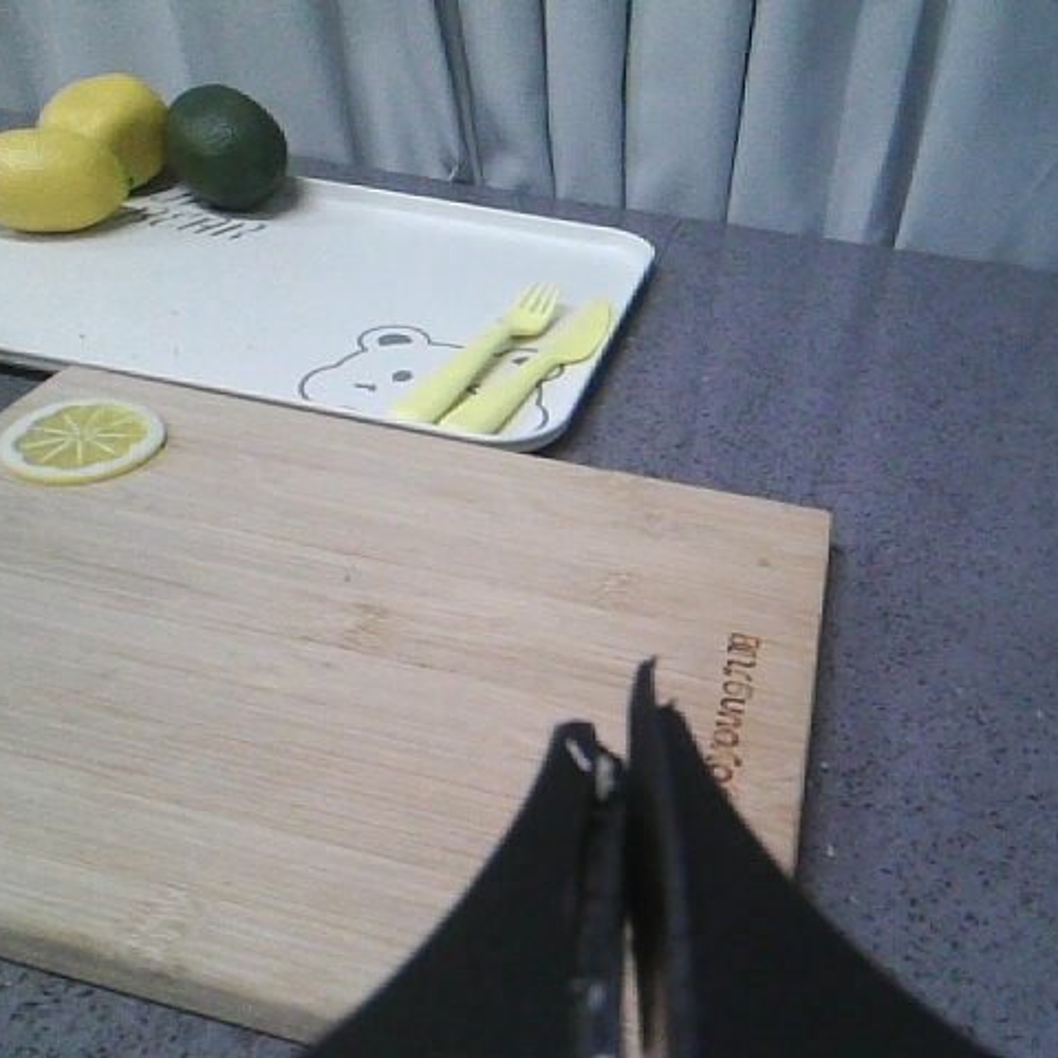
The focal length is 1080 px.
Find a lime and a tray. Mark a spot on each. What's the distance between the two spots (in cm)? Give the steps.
Lime: at (228, 153), depth ~ 63.3 cm
Tray: at (327, 298), depth ~ 57.9 cm
Offset in the image plane ~ 11.7 cm
Depth offset = 63.3 - 57.9 = 5.4 cm
Total distance = sqrt(offset in the image plane**2 + depth offset**2) = sqrt(11.7**2 + 5.4**2) = 12.9 cm
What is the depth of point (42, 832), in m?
0.276
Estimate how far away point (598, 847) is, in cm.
8.8
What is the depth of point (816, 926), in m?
0.075
